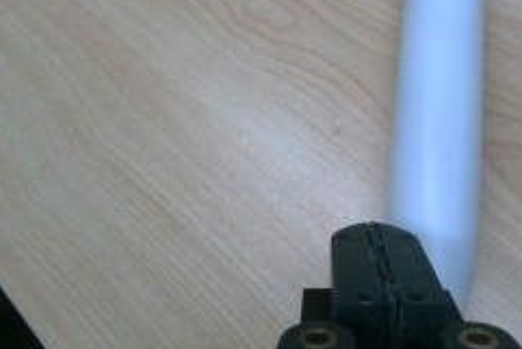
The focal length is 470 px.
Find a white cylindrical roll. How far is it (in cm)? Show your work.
Location: (434, 191)
Edges: (394, 137), (481, 141)
Size in the image = √((481 - 394)² + (141 - 137)²) = 87 px
Real size ≈ 2.4 cm
Distance = focal length × real size / size in the image = 470 × 2.4 / 87 = 13.0 cm
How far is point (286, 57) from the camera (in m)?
0.166
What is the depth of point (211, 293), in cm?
13.8
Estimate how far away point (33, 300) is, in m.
0.145
